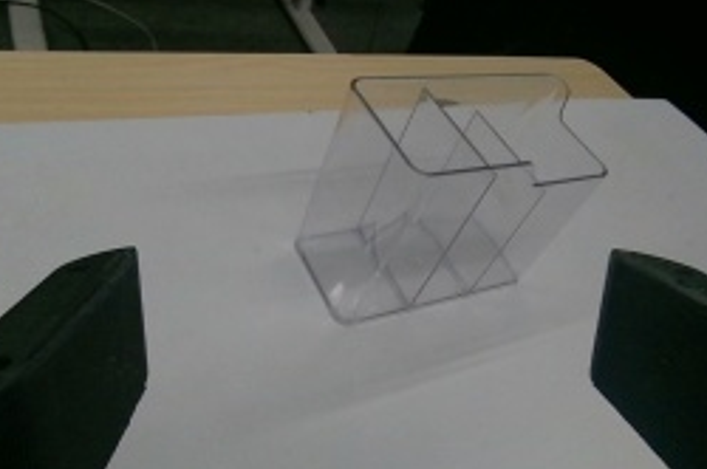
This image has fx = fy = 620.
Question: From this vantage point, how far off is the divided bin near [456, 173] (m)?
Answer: Its depth is about 0.237 m.

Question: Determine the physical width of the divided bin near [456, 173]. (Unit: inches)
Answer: Roughly 5.7 in.

